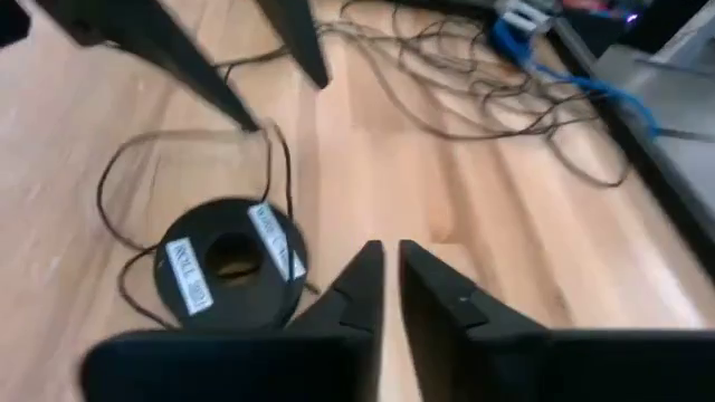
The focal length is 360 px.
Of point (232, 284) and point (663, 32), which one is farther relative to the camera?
point (663, 32)

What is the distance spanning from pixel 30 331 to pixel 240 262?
0.315 ft

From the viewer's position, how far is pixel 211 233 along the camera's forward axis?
6.62 inches

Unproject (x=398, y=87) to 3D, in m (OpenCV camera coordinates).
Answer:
(0.038, -0.102, 0.330)

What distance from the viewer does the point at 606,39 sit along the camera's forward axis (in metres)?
1.914

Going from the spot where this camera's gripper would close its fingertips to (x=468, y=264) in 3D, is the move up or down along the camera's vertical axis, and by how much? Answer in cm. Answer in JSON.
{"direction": "down", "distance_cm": 2.4}

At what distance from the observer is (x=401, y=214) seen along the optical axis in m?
0.246

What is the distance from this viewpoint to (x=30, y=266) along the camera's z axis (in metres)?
0.176

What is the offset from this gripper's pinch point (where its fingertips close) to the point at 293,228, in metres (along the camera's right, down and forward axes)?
(-0.042, -0.004, 0.069)

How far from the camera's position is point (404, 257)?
0.301 feet

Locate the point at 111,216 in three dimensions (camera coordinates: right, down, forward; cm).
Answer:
(-13.7, 0.9, 20.0)

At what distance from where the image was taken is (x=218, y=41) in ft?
1.020

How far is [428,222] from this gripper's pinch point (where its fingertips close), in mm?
143

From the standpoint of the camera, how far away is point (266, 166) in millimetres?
244

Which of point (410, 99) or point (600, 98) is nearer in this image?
point (410, 99)

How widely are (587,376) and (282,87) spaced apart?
29.5 cm

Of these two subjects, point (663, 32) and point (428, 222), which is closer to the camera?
point (428, 222)

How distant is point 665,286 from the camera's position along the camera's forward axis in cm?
26.2

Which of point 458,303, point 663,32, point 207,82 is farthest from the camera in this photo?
point 663,32

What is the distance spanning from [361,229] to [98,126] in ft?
0.602

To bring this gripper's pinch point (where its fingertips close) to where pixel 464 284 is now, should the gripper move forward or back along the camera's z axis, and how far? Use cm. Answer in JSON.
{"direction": "back", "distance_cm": 3.4}

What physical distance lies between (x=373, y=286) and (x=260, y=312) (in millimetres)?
95

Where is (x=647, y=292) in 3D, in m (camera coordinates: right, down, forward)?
(0.208, 0.066, 0.255)

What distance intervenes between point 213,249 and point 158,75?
0.179 metres

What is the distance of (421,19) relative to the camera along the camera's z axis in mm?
416

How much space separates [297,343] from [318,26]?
1.236 ft

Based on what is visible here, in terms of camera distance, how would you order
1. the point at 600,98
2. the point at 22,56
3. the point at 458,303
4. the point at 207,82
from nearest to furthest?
1. the point at 458,303
2. the point at 207,82
3. the point at 22,56
4. the point at 600,98
